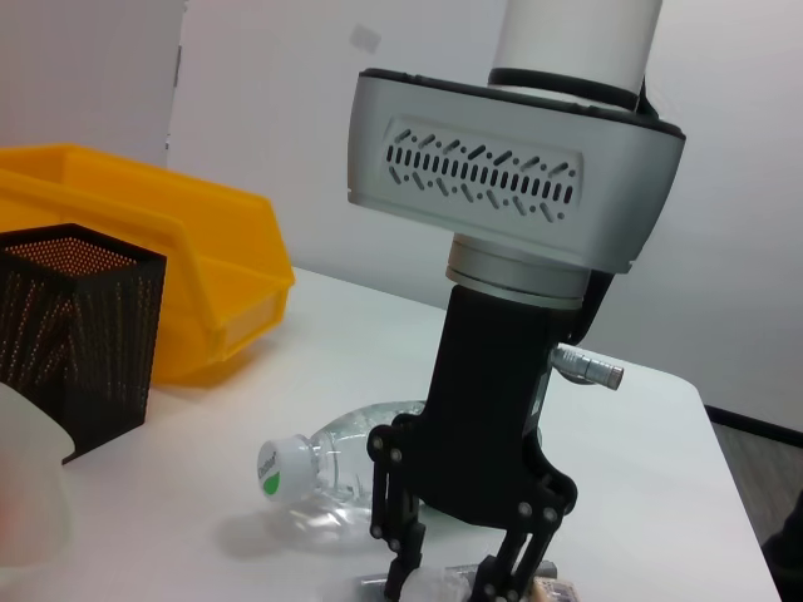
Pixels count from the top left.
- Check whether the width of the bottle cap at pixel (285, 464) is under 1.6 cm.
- no
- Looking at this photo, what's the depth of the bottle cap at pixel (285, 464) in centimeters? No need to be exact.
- 39 cm
